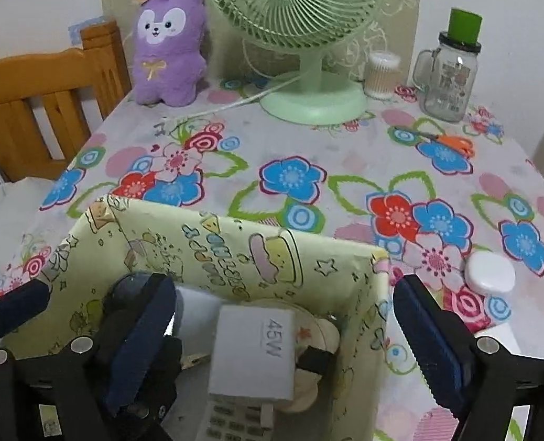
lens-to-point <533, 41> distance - 0.436 meters.
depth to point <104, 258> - 0.210 meters.
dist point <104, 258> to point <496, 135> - 0.576 meters.
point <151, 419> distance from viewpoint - 0.083 meters.
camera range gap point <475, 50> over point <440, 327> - 0.283 meters.
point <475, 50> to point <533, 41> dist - 0.285 meters.
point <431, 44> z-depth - 0.492 meters.
